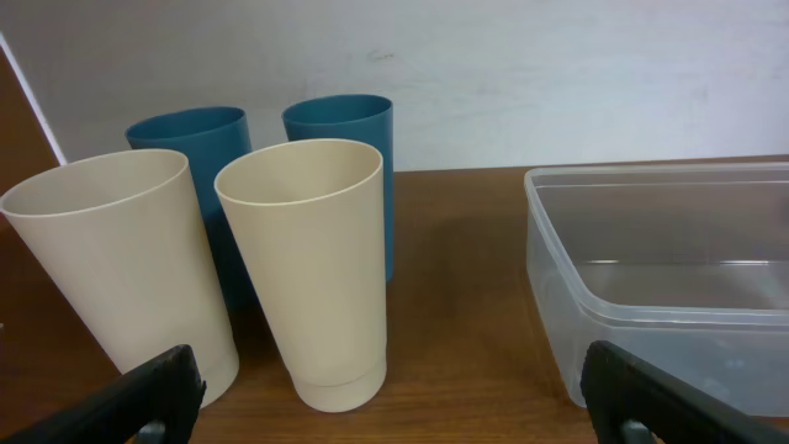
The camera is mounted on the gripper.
Input: If the camera pans steadily, which direction, right or left, makes the container @ (658, 247) drop out of view soonest?
Output: Left.
Input: Would the NumPy slice img[:, img.shape[1] // 2:] include the part of the container @ (658, 247)?
Output: Yes.
